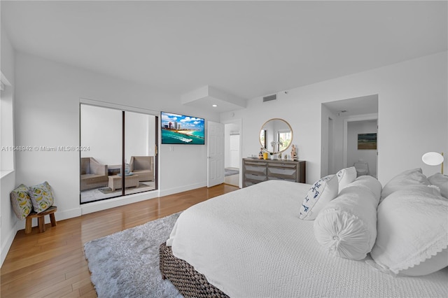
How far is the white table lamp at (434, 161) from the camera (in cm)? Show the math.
Edges: (421, 159), (444, 159)
True size ≈ 22.2 cm
Size in the image = 444 − 421 = 23 px
Focal length ≈ 170 px
Distance from the camera = focal length × true size / size in the image = 170 × 22.2 / 23 = 164.1 cm
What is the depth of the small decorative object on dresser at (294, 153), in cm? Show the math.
Edges: (292, 144), (294, 160)
True size ≈ 37.8 cm
Size in the image = √((294 − 292)² + (160 − 144)²) = 16 px
Distance from the camera = focal length × true size / size in the image = 170 × 37.8 / 16 = 401.6 cm
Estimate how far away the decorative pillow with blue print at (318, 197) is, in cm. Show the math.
Edges: (337, 177), (299, 217)
True size ≈ 40.3 cm
Size in the image = √((337 − 299)² + (217 − 177)²) = 55 px
Distance from the camera = focal length × true size / size in the image = 170 × 40.3 / 55 = 124.6 cm
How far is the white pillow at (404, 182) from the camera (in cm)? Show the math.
Edges: (380, 198), (428, 180)
True size ≈ 40.3 cm
Size in the image = √((428 − 380)² + (198 − 180)²) = 51 px
Distance from the camera = focal length × true size / size in the image = 170 × 40.3 / 51 = 134.3 cm
